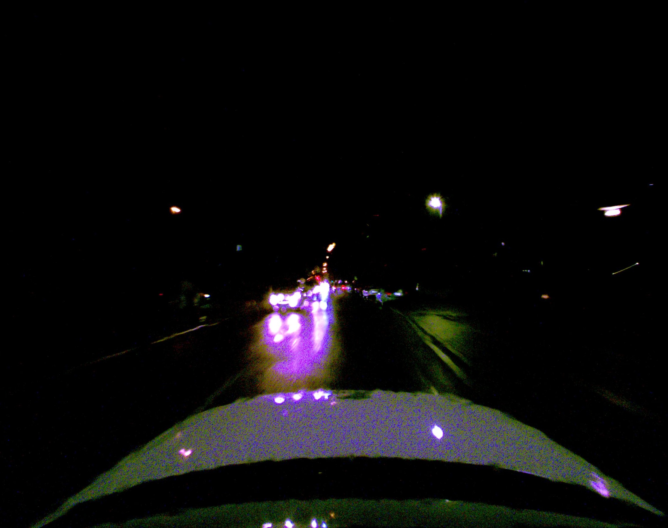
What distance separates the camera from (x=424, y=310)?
17492mm

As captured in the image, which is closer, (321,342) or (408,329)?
(321,342)

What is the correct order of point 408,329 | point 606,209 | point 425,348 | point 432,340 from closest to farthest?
point 425,348 < point 432,340 < point 408,329 < point 606,209

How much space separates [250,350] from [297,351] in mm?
1132

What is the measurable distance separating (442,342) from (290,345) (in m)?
3.79

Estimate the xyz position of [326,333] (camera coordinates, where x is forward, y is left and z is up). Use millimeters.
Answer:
(8689, 212, -2072)

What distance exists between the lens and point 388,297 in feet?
69.4

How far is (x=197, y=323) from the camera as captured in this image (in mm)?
11588

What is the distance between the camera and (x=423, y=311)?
17.0 m

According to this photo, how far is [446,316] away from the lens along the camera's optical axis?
43.2 ft

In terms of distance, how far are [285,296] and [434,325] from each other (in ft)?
32.4

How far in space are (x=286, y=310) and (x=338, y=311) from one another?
3.26 metres

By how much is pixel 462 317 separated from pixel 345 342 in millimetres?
7473

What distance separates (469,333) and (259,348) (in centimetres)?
585

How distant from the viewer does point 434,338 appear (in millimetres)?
7578

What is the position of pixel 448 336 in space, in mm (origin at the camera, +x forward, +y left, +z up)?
(7684, -3082, -1918)

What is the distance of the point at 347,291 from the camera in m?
65.2

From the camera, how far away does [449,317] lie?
12629mm

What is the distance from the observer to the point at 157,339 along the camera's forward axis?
868 centimetres

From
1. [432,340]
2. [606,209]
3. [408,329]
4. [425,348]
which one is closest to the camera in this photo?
[425,348]

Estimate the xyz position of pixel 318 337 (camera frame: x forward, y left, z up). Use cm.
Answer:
(823, 43, -206)

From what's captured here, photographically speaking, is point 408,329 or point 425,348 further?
point 408,329
